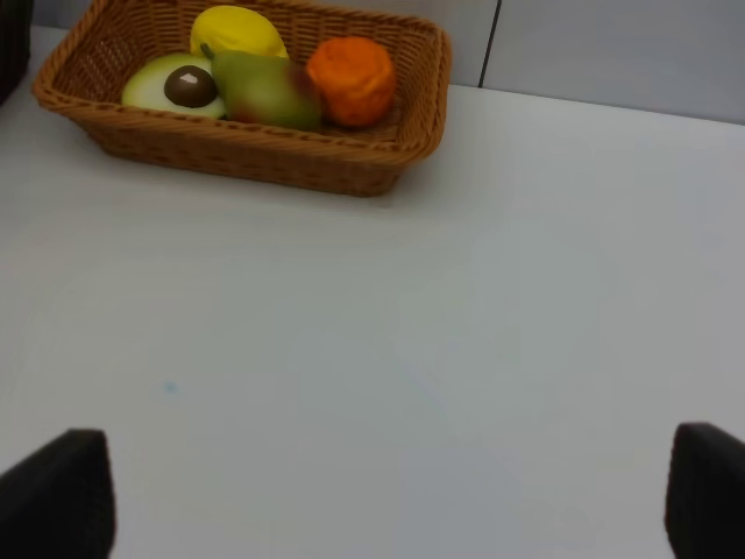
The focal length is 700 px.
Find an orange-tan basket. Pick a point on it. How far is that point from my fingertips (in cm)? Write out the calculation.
Where the fingertips would meet: at (398, 464), depth: about 12.0 cm
Orange-tan basket: at (350, 163), depth: about 49.1 cm
Ahead = object depth - fingertip depth = 49.1 - 12.0 = 37.1 cm
Right of the fingertips: about -1.9 cm
Down from the fingertips: about -11.5 cm
Straight-line distance = sqrt(ahead^2 + right^2 + down^2) = sqrt(37.1^2 + (-1.9)^2 + (-11.5)^2) = 38.9 cm
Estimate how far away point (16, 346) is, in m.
0.435
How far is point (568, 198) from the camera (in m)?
0.574
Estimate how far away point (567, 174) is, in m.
0.595
